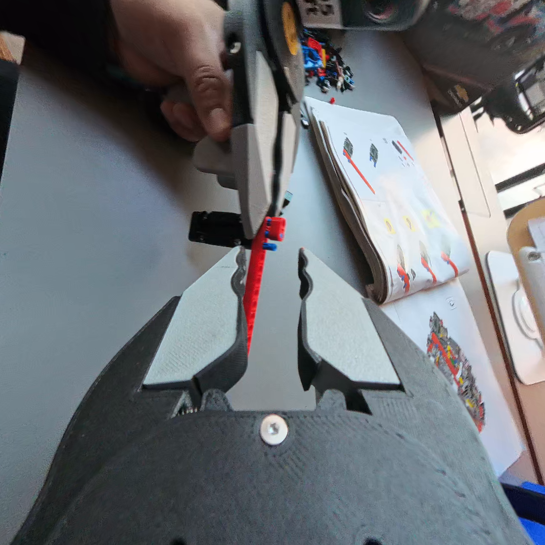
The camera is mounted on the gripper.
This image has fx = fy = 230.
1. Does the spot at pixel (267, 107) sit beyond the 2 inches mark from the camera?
yep
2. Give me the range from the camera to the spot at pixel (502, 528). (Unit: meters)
0.040 meters from the camera.
